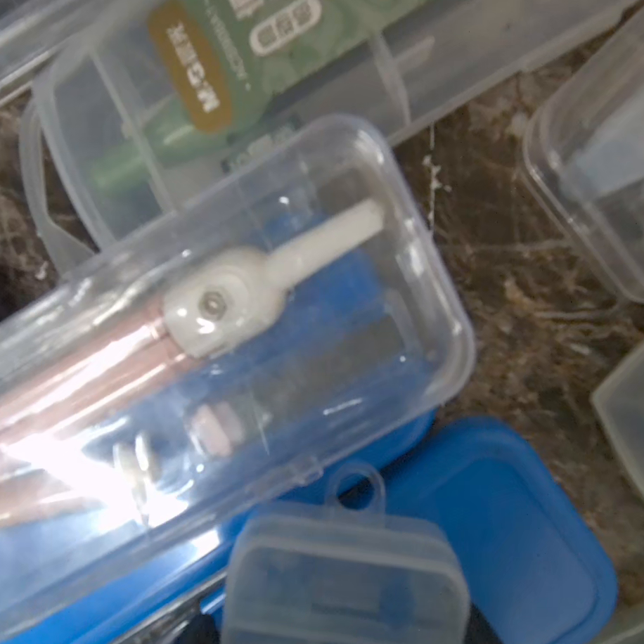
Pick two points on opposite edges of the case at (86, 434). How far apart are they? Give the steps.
Physical size ~ 4.5 cm
Endpoints: (14, 316), (159, 553)
Size in pixels = sqrt((159 - 14)**2 + (553 - 316)**2) = 278 px
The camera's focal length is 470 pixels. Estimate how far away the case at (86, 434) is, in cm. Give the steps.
Distance from the camera = focal length * physical size / size in pixels = 470 * 4.5 / 278 = 7.6 cm
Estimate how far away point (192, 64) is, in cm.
8.3
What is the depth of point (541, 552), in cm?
9.5
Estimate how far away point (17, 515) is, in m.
0.08
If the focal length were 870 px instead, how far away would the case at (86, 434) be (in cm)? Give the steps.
Distance from the camera = focal length * physical size / size in pixels = 870 * 4.5 / 278 = 14.1 cm
